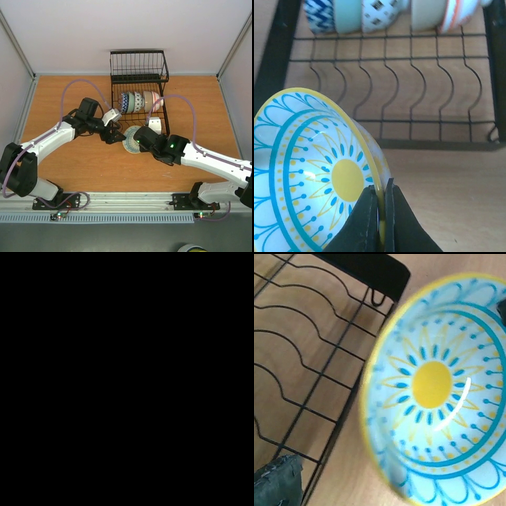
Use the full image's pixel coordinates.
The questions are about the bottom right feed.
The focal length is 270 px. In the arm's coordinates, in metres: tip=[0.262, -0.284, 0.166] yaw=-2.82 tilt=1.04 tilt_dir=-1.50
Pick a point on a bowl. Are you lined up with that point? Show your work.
Bowl: pixel (457, 392)
Spot straight below the gripper: (382, 481)
Gap right in the image: about 0.054 m
Gap up in the image: about 0.062 m
Image right, in the arm's axes = (cos(yaw), sin(yaw)) = (cos(-2.82), sin(-2.82)) = (-0.949, -0.316)
Image up, in the arm's axes = (-sin(yaw), cos(yaw)) = (0.316, -0.949)
Move = gap right * image right + gap up * image up = 0.054 * (-0.949, -0.316) + 0.062 * (0.316, -0.949) = (-0.032, -0.076) m
Target = tip + move = (0.262, -0.284) + (-0.032, -0.076) = (0.230, -0.360) m
Distance to move = sqrt((-0.032)^2 + (-0.076)^2) = 0.082 m
Lined up (within 0.02 m)? 0.082 >= 0.02, so no
